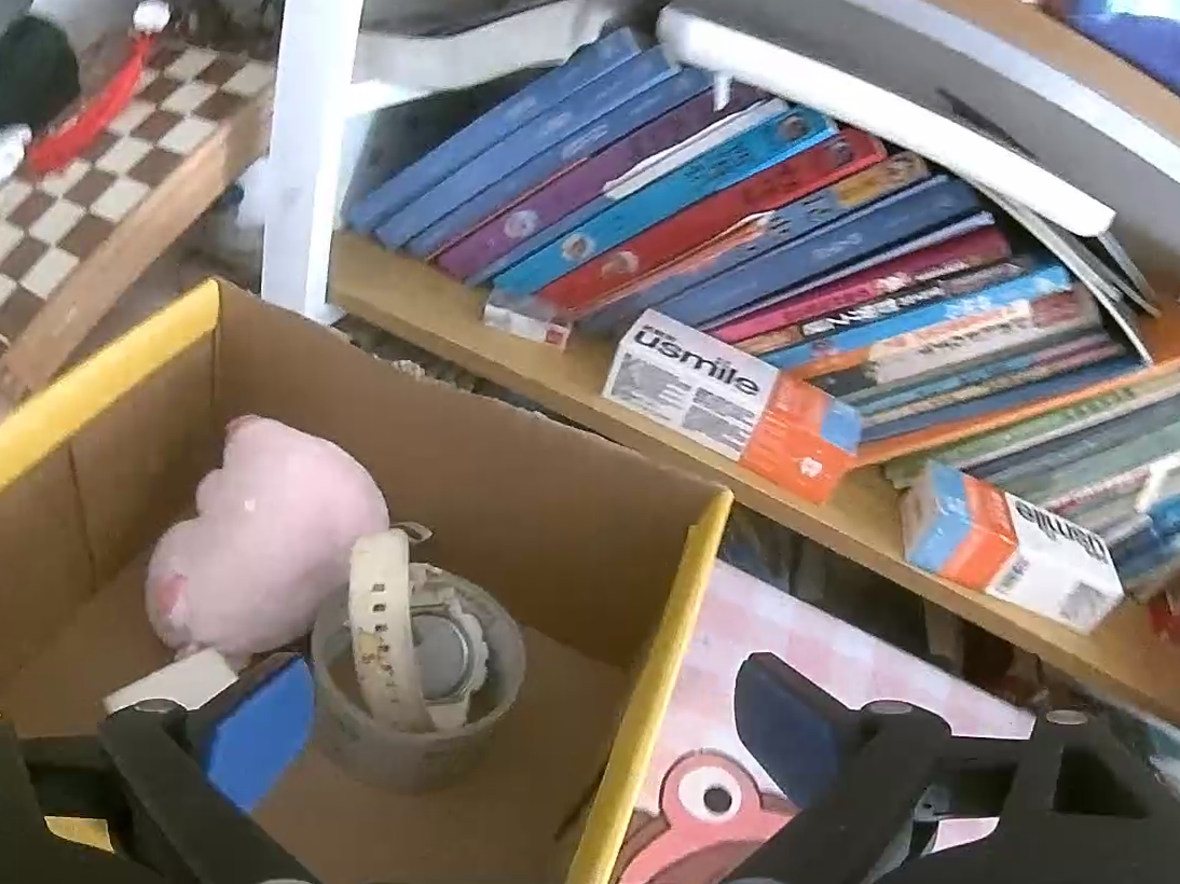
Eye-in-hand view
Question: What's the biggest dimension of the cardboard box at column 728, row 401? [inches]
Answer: 5.7 inches

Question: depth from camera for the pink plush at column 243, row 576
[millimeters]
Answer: 293 millimeters

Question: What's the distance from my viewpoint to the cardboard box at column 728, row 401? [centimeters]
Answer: 42.9 centimeters

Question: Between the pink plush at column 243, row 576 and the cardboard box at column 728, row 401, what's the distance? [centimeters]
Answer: 27.0 centimeters

